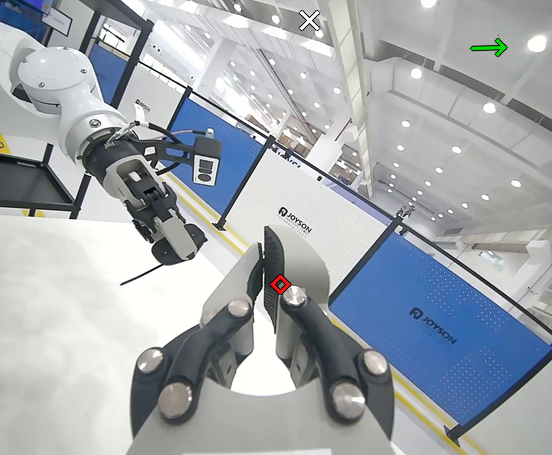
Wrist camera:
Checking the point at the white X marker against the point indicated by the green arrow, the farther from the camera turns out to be the point at the white X marker.
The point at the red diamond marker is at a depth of 0.10 m.
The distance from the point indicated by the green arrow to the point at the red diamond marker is 4.86 m.
